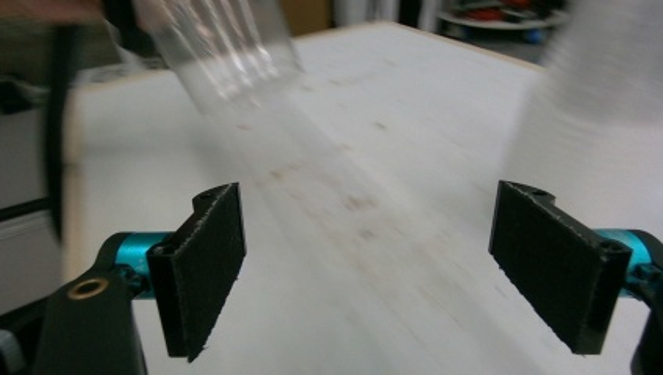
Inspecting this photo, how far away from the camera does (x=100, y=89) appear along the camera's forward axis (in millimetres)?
451

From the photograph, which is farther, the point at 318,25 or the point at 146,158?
the point at 318,25

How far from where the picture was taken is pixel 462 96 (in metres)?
0.38

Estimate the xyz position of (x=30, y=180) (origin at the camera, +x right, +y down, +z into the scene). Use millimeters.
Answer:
(-1237, -27, 1388)

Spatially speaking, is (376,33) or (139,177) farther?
(376,33)

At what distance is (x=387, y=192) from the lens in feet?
0.83

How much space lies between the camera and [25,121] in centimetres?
181.5

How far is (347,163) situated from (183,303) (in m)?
0.23

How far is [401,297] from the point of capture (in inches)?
7.24

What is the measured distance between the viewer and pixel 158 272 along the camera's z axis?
2.56 inches

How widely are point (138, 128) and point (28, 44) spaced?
237.8 cm

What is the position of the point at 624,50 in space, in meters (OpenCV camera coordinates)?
(0.120, -0.056, 0.138)

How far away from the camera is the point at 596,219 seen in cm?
18.1

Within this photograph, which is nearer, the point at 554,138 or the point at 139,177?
the point at 554,138

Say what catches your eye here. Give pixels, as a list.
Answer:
- held cup [219,47]

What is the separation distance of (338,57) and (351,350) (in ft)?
1.44

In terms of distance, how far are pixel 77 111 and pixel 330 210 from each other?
0.36 metres

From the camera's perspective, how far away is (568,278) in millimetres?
72
